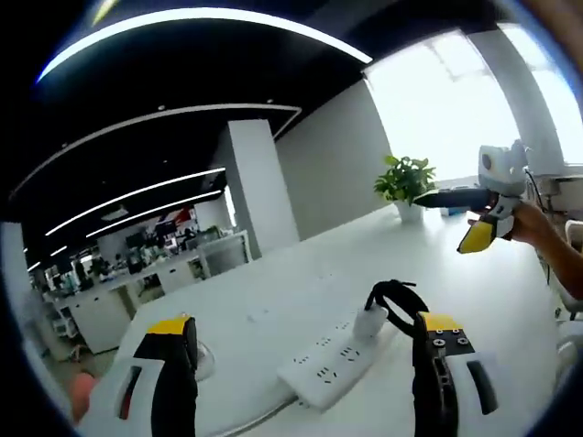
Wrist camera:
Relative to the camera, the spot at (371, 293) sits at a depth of 21.3 centimeters.
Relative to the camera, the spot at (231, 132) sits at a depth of 265.1 centimeters.
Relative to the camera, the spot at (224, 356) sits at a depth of 28.3 centimeters.
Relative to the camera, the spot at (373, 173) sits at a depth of 243.3 centimeters.
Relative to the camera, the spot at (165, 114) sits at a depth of 186.5 centimeters.
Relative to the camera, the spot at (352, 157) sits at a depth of 263.7 centimeters.
